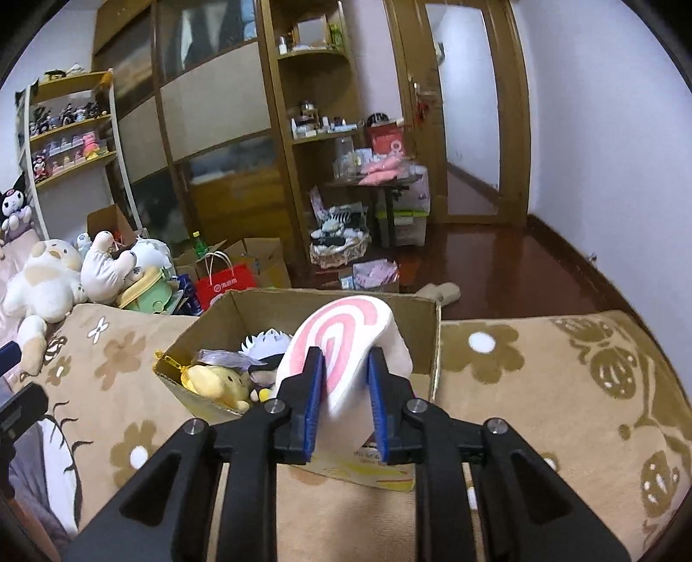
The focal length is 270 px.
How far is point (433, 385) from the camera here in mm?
158

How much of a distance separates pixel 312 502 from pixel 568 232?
1793 millimetres

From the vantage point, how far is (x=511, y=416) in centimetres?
21.1

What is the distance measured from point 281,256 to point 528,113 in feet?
6.11

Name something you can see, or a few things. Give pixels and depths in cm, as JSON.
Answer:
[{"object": "cardboard box", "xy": [260, 311], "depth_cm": 30.9}, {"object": "pink-and-white swirl roll plush", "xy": [346, 329], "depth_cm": 12.7}, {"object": "yellow plush", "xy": [216, 381], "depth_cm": 19.9}]

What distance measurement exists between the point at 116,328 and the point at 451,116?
1.97m

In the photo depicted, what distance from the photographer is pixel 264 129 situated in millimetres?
1031

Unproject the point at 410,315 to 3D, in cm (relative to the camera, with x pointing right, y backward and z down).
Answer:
(6.1, -24.6, 2.7)

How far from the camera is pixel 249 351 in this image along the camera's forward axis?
0.964ft

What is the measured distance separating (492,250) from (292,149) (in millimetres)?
1262

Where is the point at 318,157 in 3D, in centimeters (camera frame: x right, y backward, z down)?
(-14.1, -128.8, -68.6)

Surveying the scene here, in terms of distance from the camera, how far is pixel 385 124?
51.51 inches

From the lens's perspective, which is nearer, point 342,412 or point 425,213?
point 342,412

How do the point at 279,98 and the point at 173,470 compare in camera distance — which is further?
the point at 279,98

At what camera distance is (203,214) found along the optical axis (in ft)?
4.52

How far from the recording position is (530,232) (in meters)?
1.60

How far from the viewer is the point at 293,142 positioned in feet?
3.45

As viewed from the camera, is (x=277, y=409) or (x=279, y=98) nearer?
(x=277, y=409)
